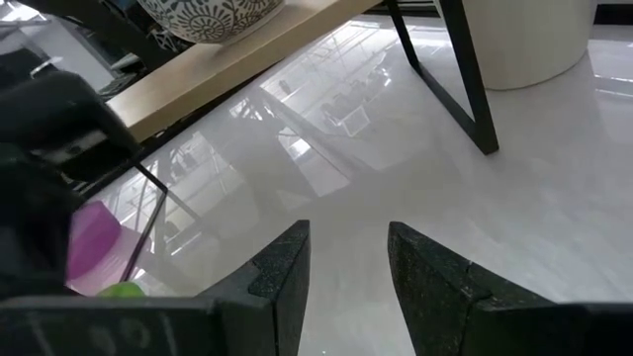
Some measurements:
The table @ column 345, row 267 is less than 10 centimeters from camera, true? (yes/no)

No.

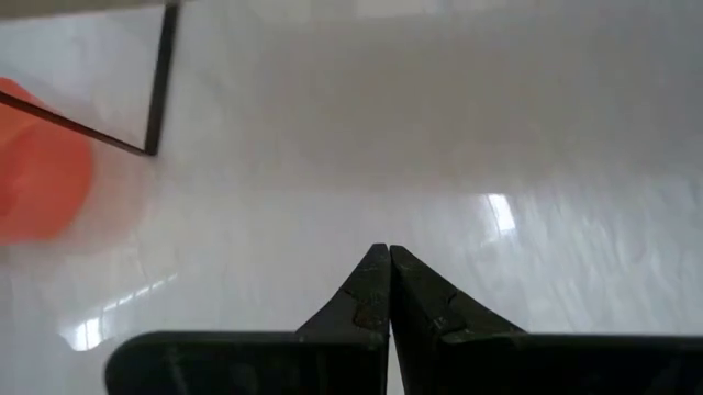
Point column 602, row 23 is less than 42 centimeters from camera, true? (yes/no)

Yes.

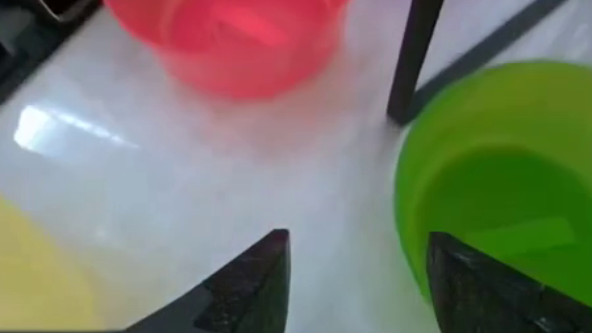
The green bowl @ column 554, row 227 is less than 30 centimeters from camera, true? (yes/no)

Yes.

